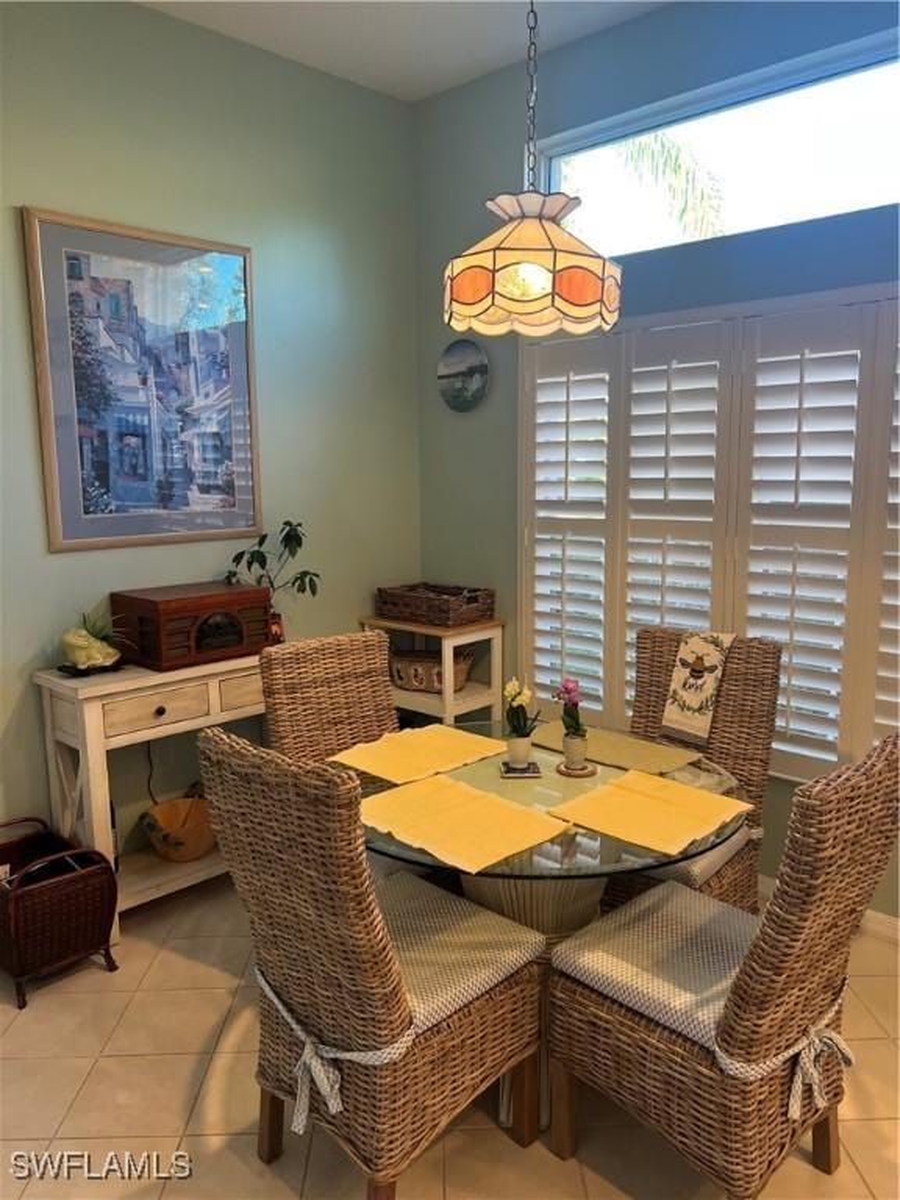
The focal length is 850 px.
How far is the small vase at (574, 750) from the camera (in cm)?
219.1
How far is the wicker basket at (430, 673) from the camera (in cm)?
354.3
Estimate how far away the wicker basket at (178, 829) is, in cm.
303.9
